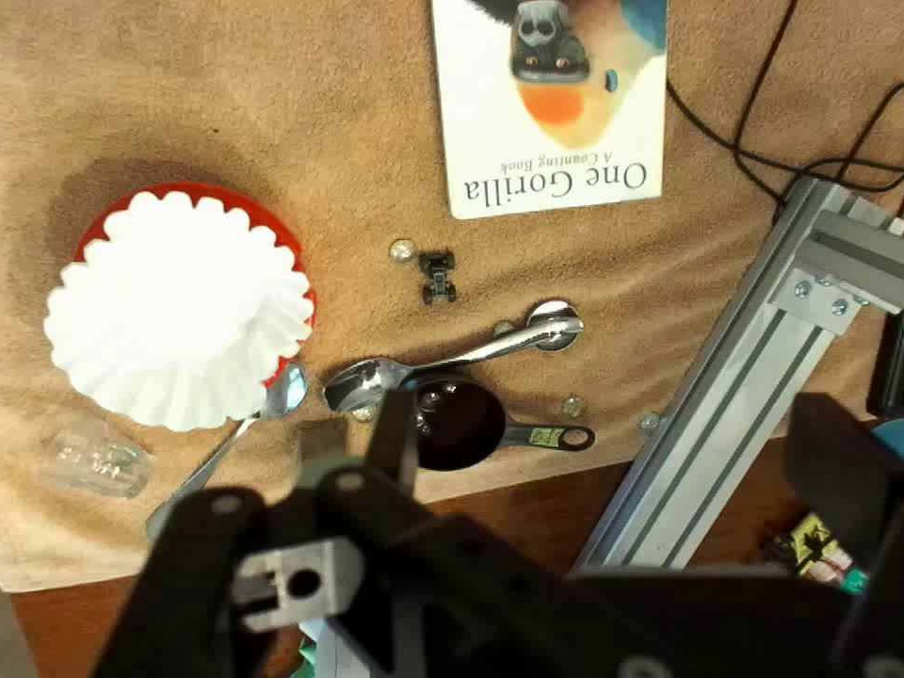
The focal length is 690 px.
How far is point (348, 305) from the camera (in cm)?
51.6
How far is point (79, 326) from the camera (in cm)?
41.1
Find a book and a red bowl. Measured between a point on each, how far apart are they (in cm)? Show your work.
Book: at (549, 62), depth ≈ 46.7 cm
Red bowl: at (197, 189), depth ≈ 43.3 cm
Gap across the image ≈ 24.3 cm
Depth gap = 46.7 - 43.3 = 3.4 cm
Straight-line distance = √(gap across the image² + depth gap²) = √(24.3² + 3.4²) = 24.5 cm
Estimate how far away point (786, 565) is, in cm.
70.0
